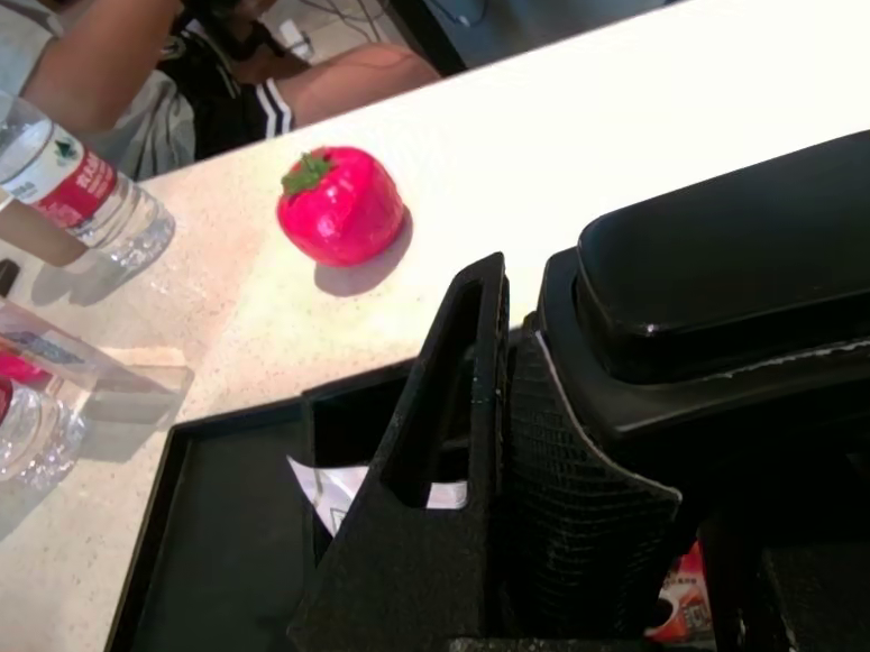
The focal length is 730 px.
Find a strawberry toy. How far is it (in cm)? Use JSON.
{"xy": [340, 207], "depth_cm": 43.8}
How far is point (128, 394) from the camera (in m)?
0.518
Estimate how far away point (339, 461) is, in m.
0.300
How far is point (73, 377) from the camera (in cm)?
51.1
